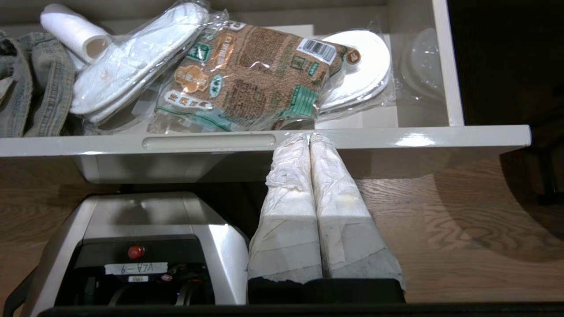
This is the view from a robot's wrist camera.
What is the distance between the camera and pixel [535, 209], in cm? It's about 80.7 centimeters away.
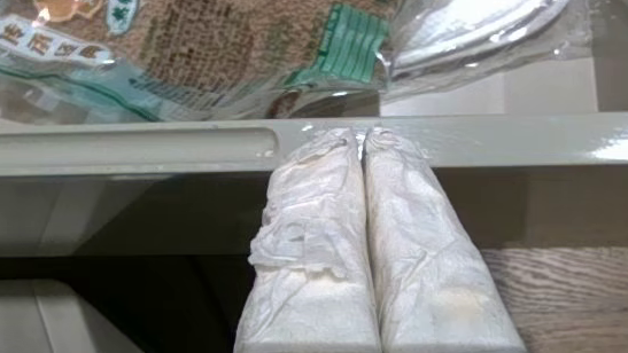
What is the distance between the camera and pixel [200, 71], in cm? It's about 42.4 centimeters away.
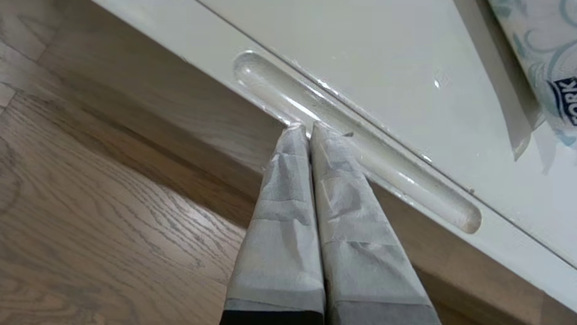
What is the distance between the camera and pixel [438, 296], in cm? It's about 96.9 centimeters away.
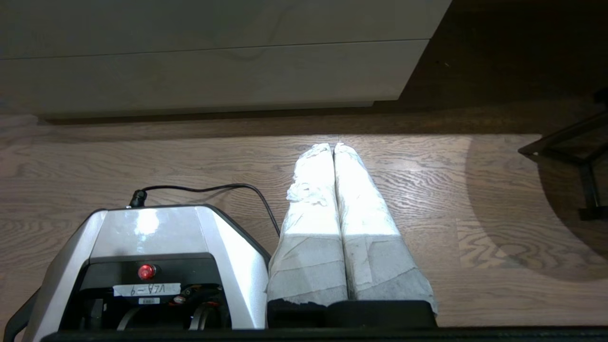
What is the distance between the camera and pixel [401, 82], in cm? It's about 70.0 centimeters away.
